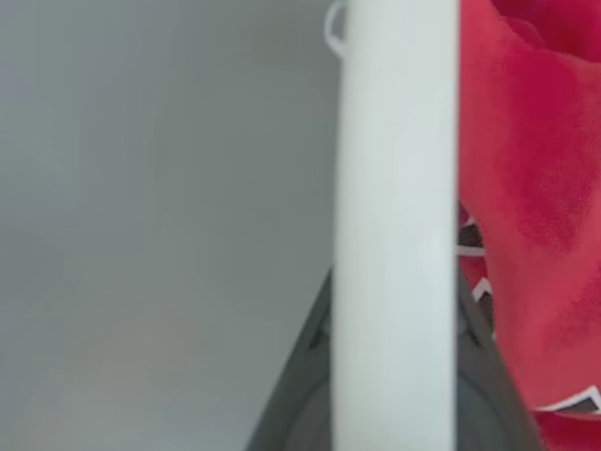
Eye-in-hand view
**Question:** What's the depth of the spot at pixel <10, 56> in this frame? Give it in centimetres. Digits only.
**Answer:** 23.3

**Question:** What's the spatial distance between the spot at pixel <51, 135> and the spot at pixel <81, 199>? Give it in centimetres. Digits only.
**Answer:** 2.6

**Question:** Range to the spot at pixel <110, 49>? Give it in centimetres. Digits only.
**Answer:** 23.5

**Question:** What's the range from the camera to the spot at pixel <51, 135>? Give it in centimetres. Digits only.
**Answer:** 23.5

